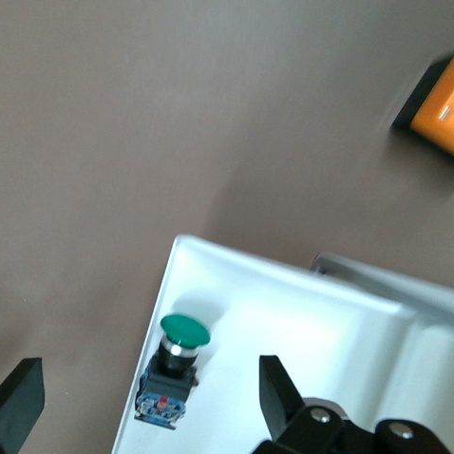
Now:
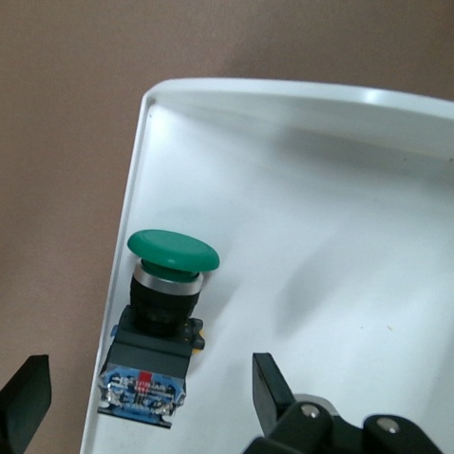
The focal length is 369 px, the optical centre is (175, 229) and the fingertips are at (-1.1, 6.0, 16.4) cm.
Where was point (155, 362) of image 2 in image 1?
[170, 391]
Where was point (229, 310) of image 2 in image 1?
[212, 362]
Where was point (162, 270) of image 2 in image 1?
[178, 341]
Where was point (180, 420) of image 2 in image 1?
[181, 425]
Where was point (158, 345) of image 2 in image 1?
[172, 382]
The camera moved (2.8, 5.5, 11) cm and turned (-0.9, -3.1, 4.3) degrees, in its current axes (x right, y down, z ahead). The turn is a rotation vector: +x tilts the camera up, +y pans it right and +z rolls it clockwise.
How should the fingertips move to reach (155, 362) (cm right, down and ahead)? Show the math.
Match in image 1: (170, 391)
Lens distortion: small
With the camera's turn undone = (170, 391) rotated by (0.9, 3.1, -4.3) degrees = (202, 384)
Shift in x = 202 - 155 = 47 px
Pixels from centre = 202 - 175 = 27 px
Depth = (focal length * move right - pixels from centre * move ahead) / shift = (369 * 2.8 - 27 * 11) / 47 = (1033.2 - 297) / 47 = 736.2 / 47 = 15.7 cm
Right of the camera = (x - centre x) * depth / focal length = (155 - 175) * 15.7 / 369 = -0.9 cm
Down from the camera = (y - centre y) * depth / focal length = (362 - 229) * 15.7 / 369 = 5.7 cm
Offset = (right, down, depth) - fingertips = (-0.9, 5.7, 15.7) - (-1.1, 6.0, 16.4) = (0.2, -0.3, -0.7) cm
Between the fingers? yes
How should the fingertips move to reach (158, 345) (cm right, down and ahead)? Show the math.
Match in image 1: (172, 382)
Lens distortion: small
With the camera's turn undone = (172, 382) rotated by (0.9, 3.1, -4.3) degrees = (203, 375)
Shift in x = 203 - 158 = 45 px
Pixels from centre = 203 - 175 = 28 px
Depth = (focal length * move right - pixels from centre * move ahead) / shift = (369 * 2.8 - 28 * 11) / 45 = (1033.2 - 308) / 45 = 725.2 / 45 = 16.1 cm
Right of the camera = (x - centre x) * depth / focal length = (158 - 175) * 16.1 / 369 = -0.7 cm
Down from the camera = (y - centre y) * depth / focal length = (345 - 229) * 16.1 / 369 = 5.1 cm
Offset = (right, down, depth) - fingertips = (-0.7, 5.1, 16.1) - (-1.1, 6.0, 16.4) = (0.4, -0.9, -0.3) cm
Between the fingers? yes
